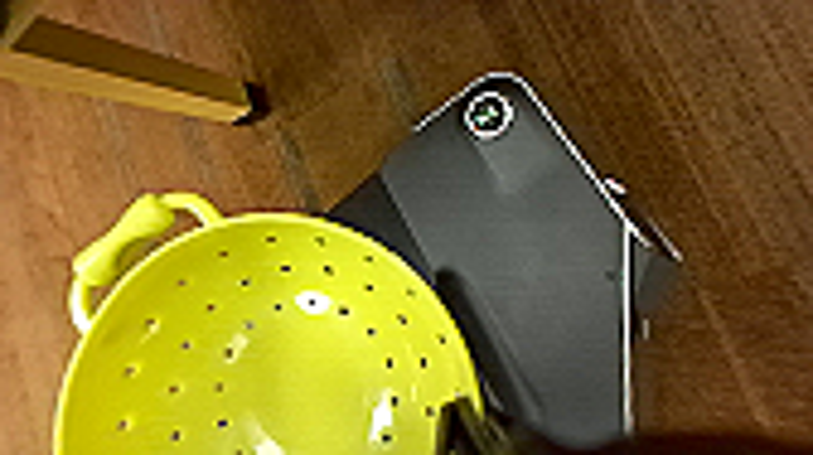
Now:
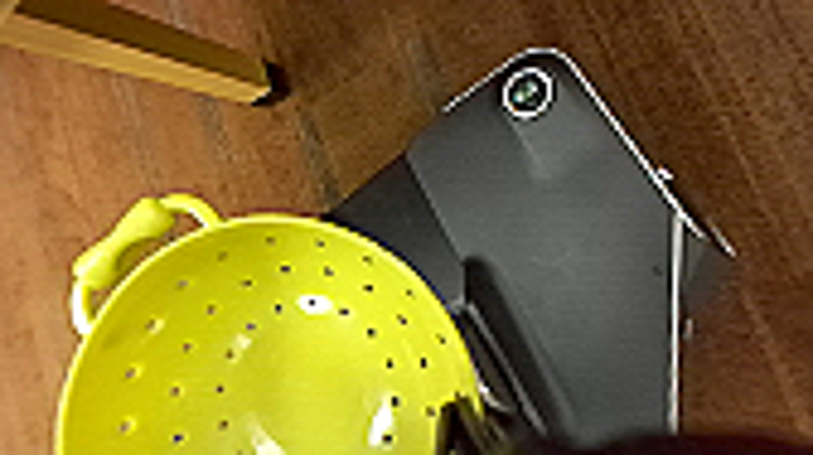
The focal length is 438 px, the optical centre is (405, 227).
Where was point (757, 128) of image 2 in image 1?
[705, 139]
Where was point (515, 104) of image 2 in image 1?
[477, 125]
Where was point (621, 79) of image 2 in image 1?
[582, 96]
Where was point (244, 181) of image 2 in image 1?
[227, 196]
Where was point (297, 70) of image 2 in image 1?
[277, 89]
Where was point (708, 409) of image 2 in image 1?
[674, 403]
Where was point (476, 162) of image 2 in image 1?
[445, 179]
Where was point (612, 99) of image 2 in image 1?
[574, 114]
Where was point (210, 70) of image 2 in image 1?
[191, 93]
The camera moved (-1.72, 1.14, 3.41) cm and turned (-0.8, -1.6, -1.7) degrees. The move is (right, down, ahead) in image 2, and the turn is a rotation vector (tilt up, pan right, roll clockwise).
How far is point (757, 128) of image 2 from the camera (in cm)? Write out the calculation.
Match in image 1: (705, 139)
Lens distortion: small
Without the rotation = (705, 139) rotated by (0.8, 1.6, 1.7) degrees = (727, 140)
Shift in x = 727 - 757 = -30 px
Pixels from centre = 727 - 405 = 322 px
Depth = (focal length · move right - pixels from centre · move ahead) / shift = (438 · (-1.72) - 322 · 3.41) / (-30) = (-753.36 - 1098.02) / (-30) = -1851.38 / (-30) = 61.7 cm
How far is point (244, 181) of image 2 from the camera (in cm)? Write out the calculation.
Match in image 1: (227, 196)
Lens distortion: small
Without the rotation = (227, 196) rotated by (0.8, 1.6, 1.7) degrees = (242, 185)
Shift in y = 185 - 181 = 4 px, too small to triangulate
Depth by eye ≈ 111.0 cm
